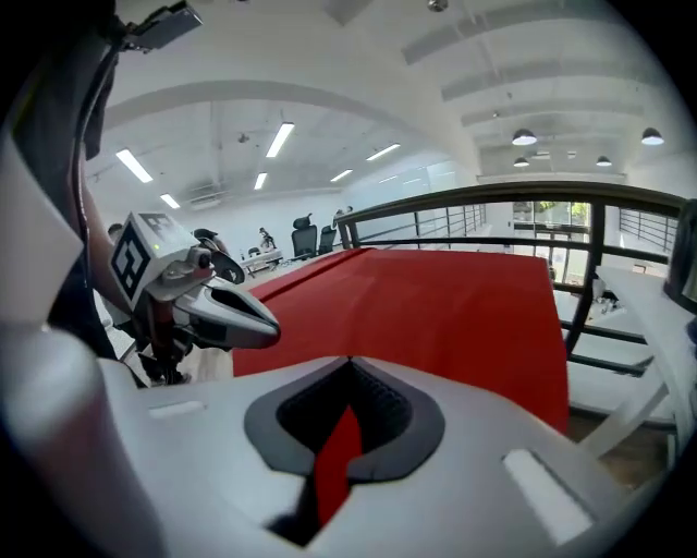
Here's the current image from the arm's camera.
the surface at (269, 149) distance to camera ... 8.6 feet.
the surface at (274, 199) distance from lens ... 18.6 feet.
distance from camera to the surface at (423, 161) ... 14.4 feet.
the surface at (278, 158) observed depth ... 14.5 feet.
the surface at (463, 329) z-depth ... 0.8 feet.
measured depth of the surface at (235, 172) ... 13.7 feet.
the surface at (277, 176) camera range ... 17.7 feet.
